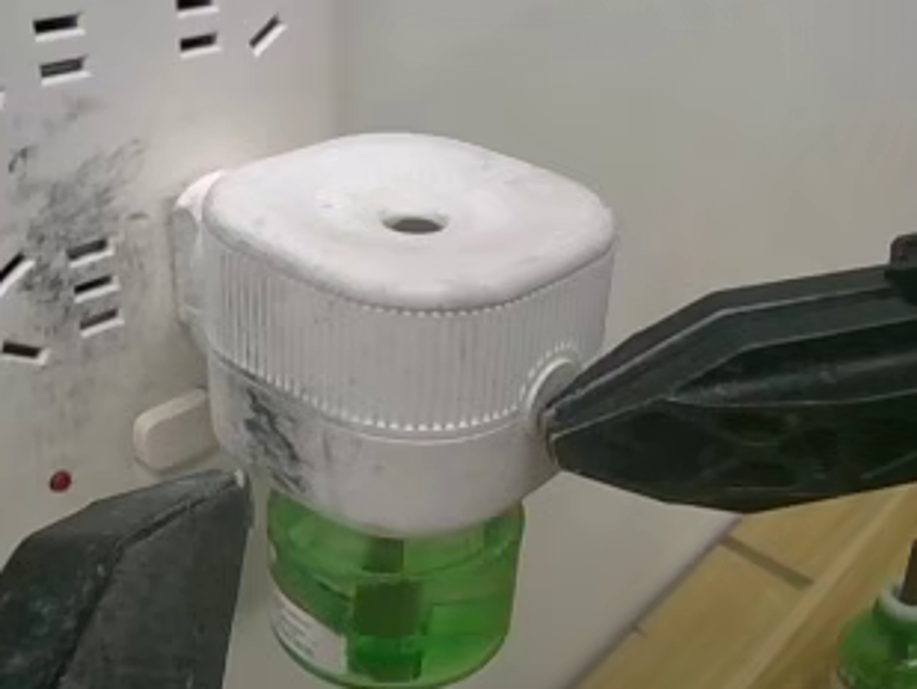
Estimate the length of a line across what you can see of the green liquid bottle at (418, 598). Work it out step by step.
Actual size ≈ 3.7 cm
Edge pixels: (278, 590), (512, 605)
Size in pixels = √((512 − 278)² + (605 − 590)²) = 234 px
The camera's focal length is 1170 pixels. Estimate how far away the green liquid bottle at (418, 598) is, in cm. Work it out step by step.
Distance = focal length × actual size / size in pixels = 1170 × 3.7 / 234 = 18.5 cm
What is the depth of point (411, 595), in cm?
17.3
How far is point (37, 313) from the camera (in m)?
0.19
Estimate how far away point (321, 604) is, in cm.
17.5
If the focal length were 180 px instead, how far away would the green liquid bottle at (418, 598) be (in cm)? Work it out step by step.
Distance = focal length × actual size / size in pixels = 180 × 3.7 / 234 = 2.8 cm
